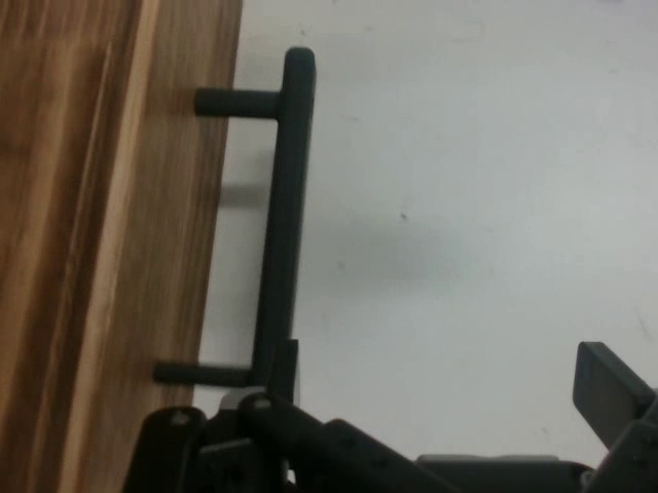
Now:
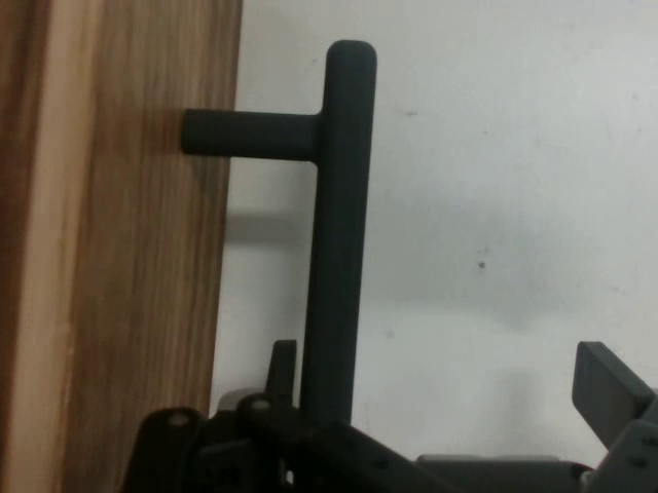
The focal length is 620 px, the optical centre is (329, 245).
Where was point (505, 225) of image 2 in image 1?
[422, 189]
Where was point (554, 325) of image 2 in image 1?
[458, 256]
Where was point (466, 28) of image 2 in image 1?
[395, 63]
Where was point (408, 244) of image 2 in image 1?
[355, 204]
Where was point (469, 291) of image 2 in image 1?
[398, 234]
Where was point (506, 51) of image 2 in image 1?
[421, 78]
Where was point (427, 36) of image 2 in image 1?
[368, 68]
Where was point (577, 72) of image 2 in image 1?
[469, 90]
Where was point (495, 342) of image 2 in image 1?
[416, 270]
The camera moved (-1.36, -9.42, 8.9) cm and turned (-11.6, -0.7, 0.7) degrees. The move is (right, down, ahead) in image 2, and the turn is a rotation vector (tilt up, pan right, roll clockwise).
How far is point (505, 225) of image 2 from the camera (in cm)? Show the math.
Match in image 1: (422, 189)
Lens distortion: small
With the camera's turn undone = (422, 189) rotated by (11.6, 0.7, -0.7) degrees = (432, 57)
Parallax in y = 57 - 225 = -168 px
Pixels from centre = 57 - 245 = -188 px
Depth = (focal length * move down - pixels from centre * move ahead) / parallax = (620 * (-9.42) - (-188) * 8.9) / (-168) = (-5840.4 - (-1673.2)) / (-168) = -4167.2 / (-168) = 24.8 cm
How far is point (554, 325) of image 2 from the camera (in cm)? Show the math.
Match in image 1: (458, 256)
Lens distortion: small
With the camera's turn undone = (458, 256) rotated by (11.6, 0.7, -0.7) degrees = (468, 127)
Parallax in y = 127 - 325 = -198 px
Pixels from centre = 127 - 245 = -118 px
Depth = (focal length * move down - pixels from centre * move ahead) / parallax = (620 * (-9.42) - (-118) * 8.9) / (-198) = (-5840.4 - (-1050.2)) / (-198) = -4790.2 / (-198) = 24.2 cm
